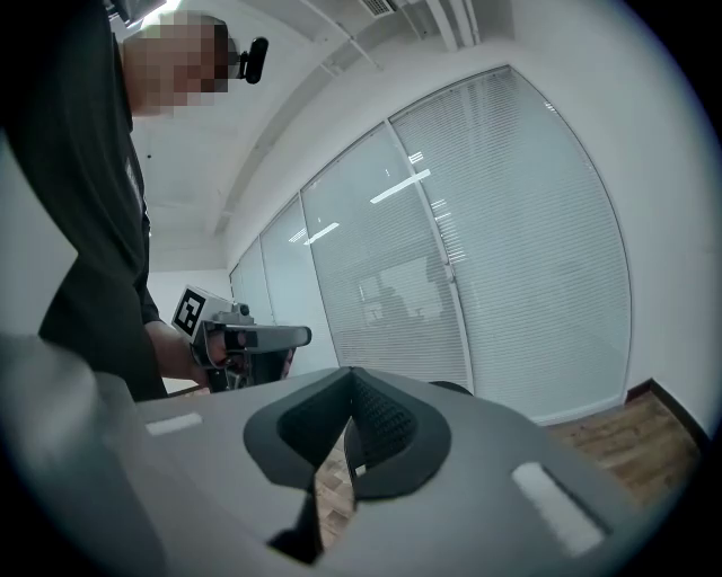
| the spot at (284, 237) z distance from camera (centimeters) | 204 |
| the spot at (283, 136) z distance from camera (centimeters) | 198 |
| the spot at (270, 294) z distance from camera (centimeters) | 238 |
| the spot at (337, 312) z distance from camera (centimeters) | 157 |
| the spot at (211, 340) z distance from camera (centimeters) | 16 |
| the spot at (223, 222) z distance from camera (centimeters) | 331 |
